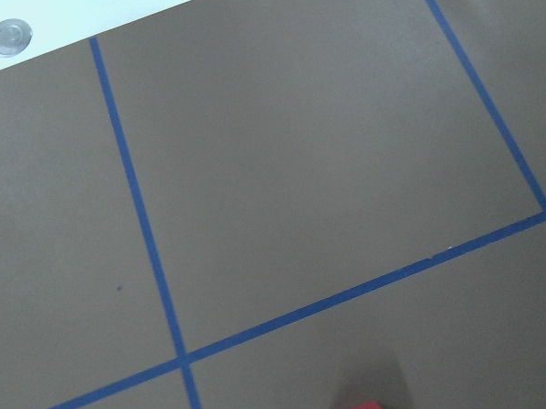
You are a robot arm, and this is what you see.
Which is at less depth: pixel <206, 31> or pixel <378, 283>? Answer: Pixel <378, 283>.
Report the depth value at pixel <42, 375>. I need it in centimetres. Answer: 43.1 cm.
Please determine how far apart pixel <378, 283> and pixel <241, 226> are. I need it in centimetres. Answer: 15.4 cm.
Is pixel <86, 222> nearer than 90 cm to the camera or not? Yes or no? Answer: Yes.
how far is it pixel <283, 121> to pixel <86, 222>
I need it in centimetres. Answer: 24.6 cm.
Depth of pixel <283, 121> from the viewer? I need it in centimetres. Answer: 48.6 cm.
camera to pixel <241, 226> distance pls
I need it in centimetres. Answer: 45.9 cm.
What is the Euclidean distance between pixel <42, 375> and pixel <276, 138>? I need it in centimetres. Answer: 34.9 cm.
